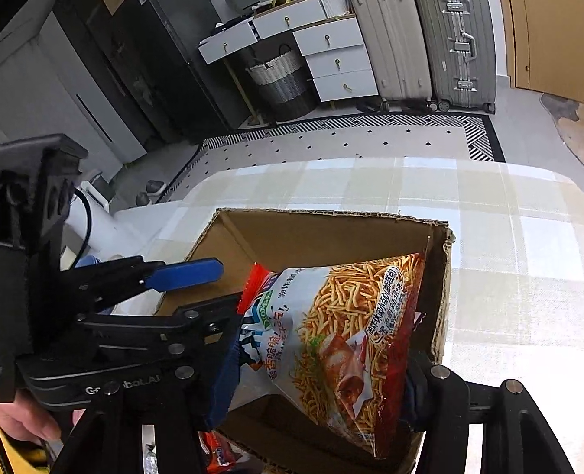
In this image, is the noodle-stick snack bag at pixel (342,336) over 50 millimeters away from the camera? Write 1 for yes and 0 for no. 1
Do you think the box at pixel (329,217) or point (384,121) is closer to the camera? box at pixel (329,217)
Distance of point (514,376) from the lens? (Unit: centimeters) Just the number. 14.9
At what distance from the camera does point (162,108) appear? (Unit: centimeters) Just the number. 215.3
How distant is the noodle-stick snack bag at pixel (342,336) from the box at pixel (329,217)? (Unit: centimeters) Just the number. 12.8
